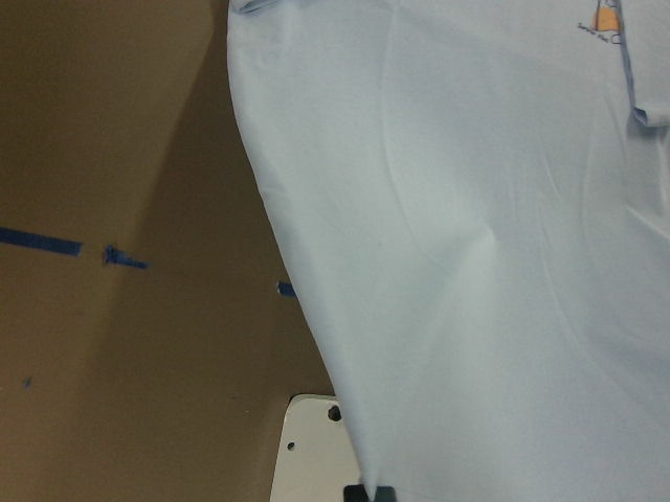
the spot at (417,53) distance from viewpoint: 42.6 cm
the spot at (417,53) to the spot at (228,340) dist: 29.2 cm
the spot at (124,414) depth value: 35.9 cm
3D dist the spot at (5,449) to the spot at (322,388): 23.1 cm
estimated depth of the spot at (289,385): 39.7 cm
